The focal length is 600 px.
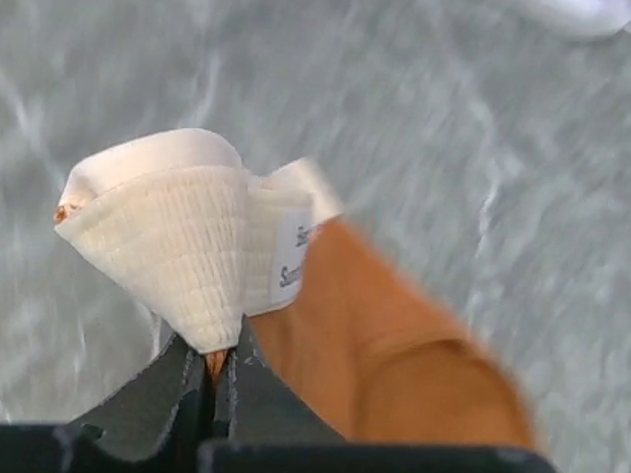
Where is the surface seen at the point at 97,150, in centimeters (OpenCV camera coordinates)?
(-12.5, -5.0, 33.2)

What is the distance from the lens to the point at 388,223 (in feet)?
1.123

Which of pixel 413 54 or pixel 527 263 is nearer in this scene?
pixel 527 263

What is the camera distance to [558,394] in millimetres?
308

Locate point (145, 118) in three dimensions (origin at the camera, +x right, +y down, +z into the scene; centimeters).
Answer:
(-10.1, -7.1, 35.0)

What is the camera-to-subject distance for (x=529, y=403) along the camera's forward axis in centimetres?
30.2

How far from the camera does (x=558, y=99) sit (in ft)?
1.375

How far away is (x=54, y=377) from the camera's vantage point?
0.263 m

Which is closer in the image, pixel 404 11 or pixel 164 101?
pixel 164 101

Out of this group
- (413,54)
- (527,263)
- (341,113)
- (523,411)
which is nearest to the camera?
(523,411)

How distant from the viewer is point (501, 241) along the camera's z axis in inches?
13.79

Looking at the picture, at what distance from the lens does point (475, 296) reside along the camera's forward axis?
328 mm

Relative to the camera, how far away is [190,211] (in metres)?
0.120

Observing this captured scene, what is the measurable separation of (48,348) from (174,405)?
8.45 inches

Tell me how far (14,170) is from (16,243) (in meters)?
0.047

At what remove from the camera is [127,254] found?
0.113 meters

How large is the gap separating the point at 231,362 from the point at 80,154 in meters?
0.261

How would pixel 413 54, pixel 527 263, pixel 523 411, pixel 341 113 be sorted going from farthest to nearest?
pixel 413 54, pixel 341 113, pixel 527 263, pixel 523 411

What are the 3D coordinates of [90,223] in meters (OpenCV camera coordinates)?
(-0.044, -0.003, 0.112)

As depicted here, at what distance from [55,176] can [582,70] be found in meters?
0.358

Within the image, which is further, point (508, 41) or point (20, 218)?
point (508, 41)

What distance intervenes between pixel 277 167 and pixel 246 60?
0.087m

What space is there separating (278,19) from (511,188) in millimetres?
191
